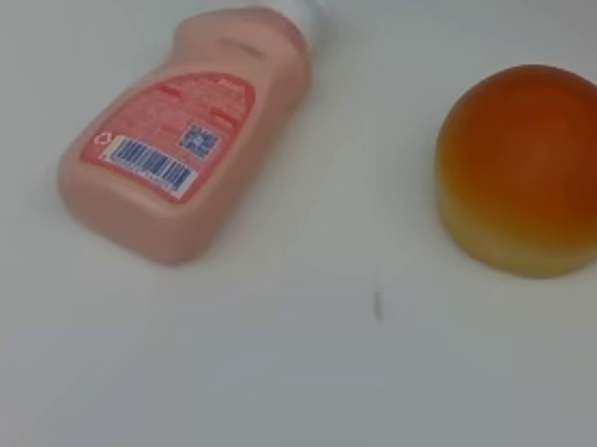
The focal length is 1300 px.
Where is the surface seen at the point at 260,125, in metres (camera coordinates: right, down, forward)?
(-0.013, -0.033, 0.446)

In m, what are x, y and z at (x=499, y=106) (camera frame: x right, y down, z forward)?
(0.065, -0.038, 0.423)

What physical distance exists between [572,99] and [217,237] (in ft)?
0.41

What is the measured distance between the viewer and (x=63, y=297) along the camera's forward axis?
0.43m

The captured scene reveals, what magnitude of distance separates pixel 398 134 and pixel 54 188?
0.12m

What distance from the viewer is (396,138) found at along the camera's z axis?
476 mm

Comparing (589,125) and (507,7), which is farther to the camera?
(507,7)

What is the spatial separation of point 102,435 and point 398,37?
0.654ft

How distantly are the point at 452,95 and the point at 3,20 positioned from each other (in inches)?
6.96

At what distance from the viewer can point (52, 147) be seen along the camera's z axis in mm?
468

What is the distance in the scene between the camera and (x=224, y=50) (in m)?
0.46

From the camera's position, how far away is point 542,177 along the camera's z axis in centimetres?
41.0

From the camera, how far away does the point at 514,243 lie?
1.382ft

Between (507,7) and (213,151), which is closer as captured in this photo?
(213,151)

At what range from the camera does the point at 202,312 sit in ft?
1.41

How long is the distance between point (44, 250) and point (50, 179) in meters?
0.03

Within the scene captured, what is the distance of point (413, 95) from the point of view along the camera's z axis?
1.604ft

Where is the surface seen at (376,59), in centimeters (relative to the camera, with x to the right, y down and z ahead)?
(3.0, -6.3, 50.0)

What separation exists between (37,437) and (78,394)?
18 millimetres

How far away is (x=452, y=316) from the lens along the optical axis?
16.95 inches
